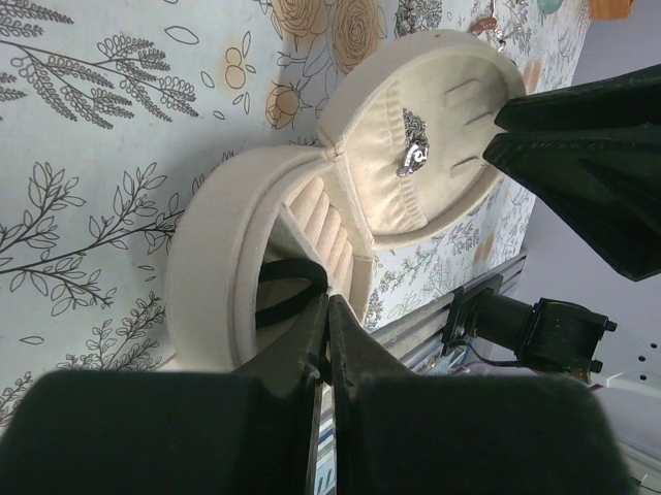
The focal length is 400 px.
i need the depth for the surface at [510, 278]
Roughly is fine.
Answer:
Somewhere near 71 cm.
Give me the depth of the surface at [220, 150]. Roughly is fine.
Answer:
Close to 15 cm.
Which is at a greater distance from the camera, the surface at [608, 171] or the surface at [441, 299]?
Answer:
The surface at [441, 299] is further away.
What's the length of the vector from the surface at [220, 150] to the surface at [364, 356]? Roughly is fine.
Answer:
~10 cm
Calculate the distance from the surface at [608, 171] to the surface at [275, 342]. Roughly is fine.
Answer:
The distance is about 13 cm.
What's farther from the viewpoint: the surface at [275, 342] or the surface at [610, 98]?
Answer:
That would be the surface at [610, 98].
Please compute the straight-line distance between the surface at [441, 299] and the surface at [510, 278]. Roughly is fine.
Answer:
Estimated: 35 cm.
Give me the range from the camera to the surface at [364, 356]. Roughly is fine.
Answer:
9 cm.
